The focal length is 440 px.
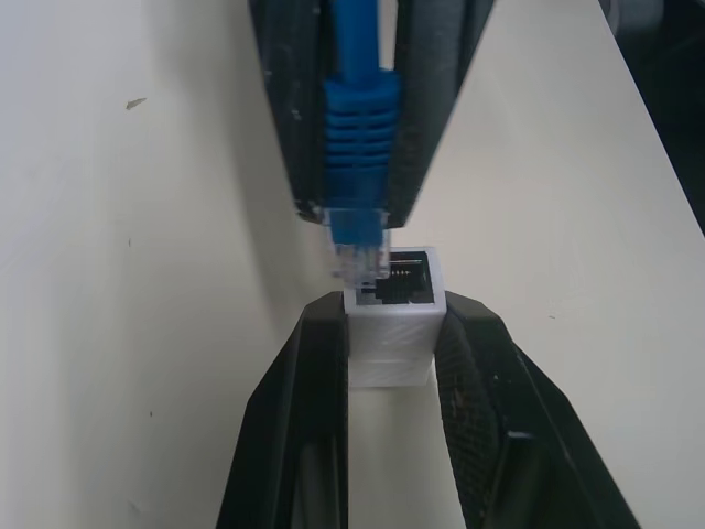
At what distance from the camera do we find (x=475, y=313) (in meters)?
0.080

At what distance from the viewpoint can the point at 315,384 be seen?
2.61 inches

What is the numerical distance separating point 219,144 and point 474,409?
111mm

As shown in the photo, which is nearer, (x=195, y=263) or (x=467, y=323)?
(x=467, y=323)

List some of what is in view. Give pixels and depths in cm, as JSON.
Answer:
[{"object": "white coupler", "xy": [392, 325], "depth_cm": 8.7}]

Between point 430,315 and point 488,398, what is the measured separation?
0.080 ft

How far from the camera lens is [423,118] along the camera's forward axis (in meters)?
0.062

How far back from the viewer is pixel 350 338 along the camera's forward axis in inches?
3.55

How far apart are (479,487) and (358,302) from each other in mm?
37

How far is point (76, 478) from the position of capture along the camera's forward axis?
103 millimetres

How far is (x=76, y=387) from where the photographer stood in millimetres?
110

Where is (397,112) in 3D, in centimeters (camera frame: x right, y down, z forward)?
(0.6, -2.2, 6.2)

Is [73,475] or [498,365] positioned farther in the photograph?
[73,475]

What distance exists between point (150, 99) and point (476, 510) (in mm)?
149

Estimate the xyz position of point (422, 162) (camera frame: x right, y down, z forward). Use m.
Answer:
(0.010, -0.016, 0.065)

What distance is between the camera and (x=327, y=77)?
0.191ft

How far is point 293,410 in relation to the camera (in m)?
0.064
